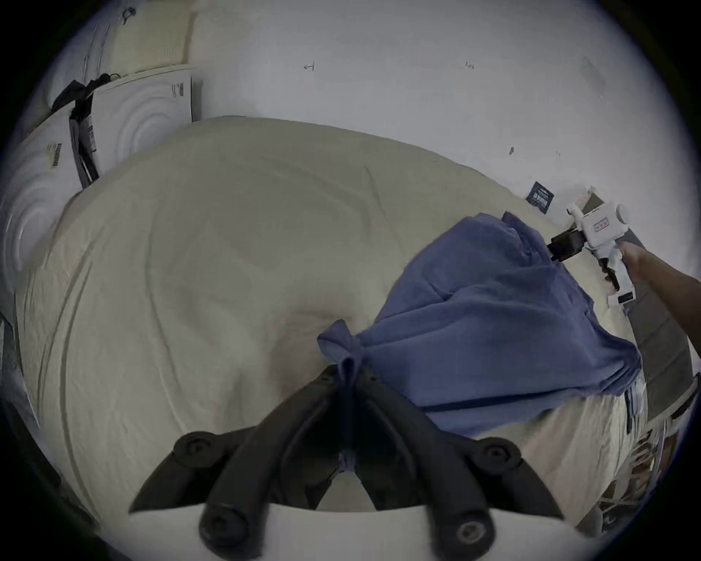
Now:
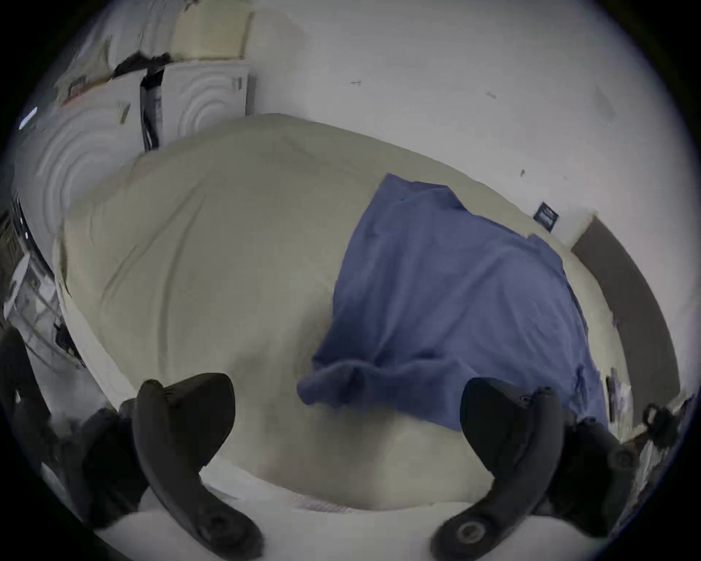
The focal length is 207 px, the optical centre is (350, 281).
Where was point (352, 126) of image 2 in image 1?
[310, 116]
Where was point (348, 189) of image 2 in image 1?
[258, 212]
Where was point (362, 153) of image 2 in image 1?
[308, 146]
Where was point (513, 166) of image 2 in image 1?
[501, 144]
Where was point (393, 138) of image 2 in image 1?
[358, 125]
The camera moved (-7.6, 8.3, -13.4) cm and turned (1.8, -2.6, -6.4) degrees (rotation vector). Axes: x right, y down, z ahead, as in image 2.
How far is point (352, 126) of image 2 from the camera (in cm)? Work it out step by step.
Same point in image 1: (310, 116)
Lens distortion: too large to triangulate
Depth ~ 89.5 cm
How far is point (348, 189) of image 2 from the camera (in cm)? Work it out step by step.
Same point in image 1: (258, 212)
Lens distortion: too large to triangulate
Depth ~ 33.9 cm
